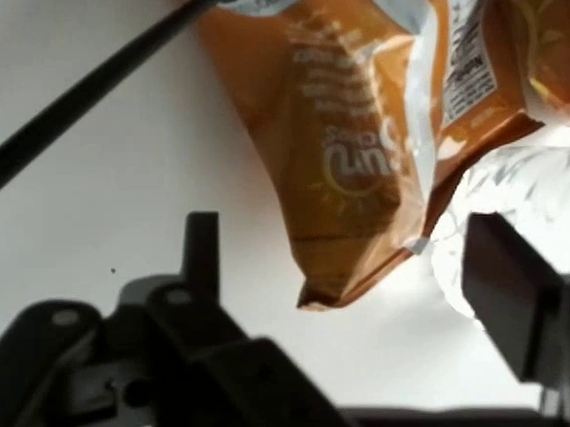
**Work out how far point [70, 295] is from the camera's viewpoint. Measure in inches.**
~7.1 inches

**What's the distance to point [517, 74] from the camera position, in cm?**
~23.0 centimetres

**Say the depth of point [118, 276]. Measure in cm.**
~18.7 centimetres

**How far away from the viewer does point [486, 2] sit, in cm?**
~22.0 centimetres

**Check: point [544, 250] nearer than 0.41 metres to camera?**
Yes

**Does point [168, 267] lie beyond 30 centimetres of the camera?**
No

